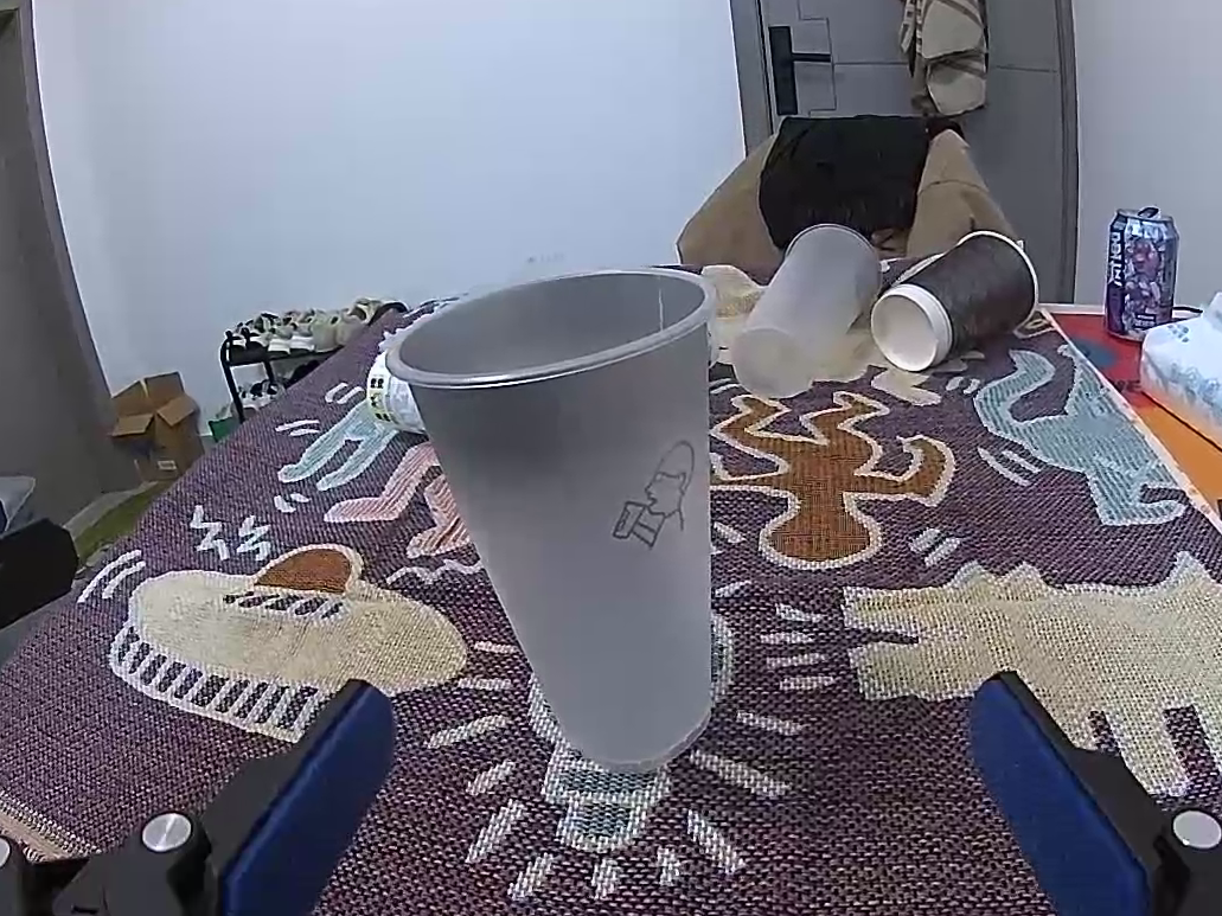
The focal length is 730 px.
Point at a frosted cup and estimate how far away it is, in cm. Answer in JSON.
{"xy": [562, 399], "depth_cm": 15.6}
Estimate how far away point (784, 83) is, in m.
1.65
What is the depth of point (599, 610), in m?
0.19
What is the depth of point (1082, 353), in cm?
52.2
